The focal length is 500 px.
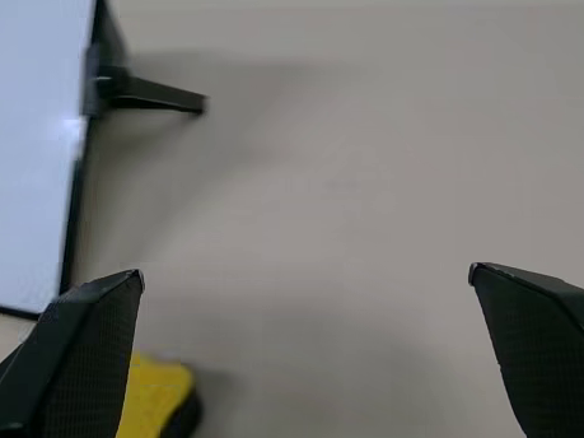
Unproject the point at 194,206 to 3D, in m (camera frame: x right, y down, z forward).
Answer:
(-0.048, -0.006, 0.242)

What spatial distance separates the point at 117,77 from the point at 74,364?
0.18 meters

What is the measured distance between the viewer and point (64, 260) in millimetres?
217

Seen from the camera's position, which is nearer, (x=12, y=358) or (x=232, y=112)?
(x=12, y=358)

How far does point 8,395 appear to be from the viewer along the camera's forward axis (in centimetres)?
5.8

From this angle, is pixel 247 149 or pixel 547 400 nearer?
pixel 547 400

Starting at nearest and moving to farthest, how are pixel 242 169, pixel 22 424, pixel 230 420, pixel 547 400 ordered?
pixel 22 424
pixel 547 400
pixel 230 420
pixel 242 169

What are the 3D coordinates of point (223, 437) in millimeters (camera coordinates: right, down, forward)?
(-25, 80, 179)

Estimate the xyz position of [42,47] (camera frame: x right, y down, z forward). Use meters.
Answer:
(-0.111, -0.077, 0.219)

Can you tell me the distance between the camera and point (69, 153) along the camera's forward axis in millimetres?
215

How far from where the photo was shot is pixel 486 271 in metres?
0.10

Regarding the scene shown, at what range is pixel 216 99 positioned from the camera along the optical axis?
0.916ft

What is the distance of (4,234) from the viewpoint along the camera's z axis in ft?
0.73

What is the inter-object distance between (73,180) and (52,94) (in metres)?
0.04

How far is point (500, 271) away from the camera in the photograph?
0.10m

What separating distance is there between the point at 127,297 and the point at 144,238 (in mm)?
147

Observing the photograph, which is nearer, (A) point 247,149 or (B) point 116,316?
(B) point 116,316

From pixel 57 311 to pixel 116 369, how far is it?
0.66 inches

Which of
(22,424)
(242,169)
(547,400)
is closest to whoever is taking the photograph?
(22,424)

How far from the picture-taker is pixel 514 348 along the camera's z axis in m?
0.09

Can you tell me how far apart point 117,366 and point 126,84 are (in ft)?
0.56

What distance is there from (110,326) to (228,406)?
0.12 m

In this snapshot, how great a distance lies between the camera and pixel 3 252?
0.736 ft
